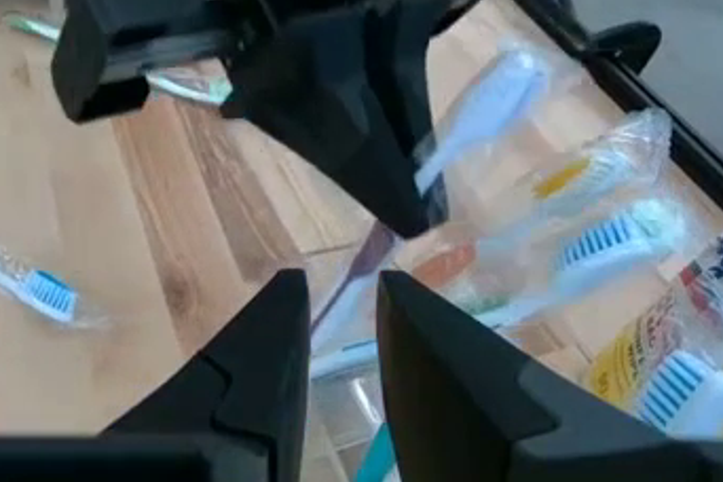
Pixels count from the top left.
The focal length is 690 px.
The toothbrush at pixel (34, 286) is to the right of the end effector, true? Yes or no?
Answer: no
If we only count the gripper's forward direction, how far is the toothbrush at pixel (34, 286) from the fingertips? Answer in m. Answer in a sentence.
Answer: Only counting the approach direction, the toothbrush at pixel (34, 286) is forward of the fingertip plane by 0.200 m.
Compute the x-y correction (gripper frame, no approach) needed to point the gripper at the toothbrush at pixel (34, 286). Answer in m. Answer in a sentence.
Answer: To center the toothbrush at pixel (34, 286) on the tool axis, the gripper moves 0.129 m to the left and 0.110 m down.
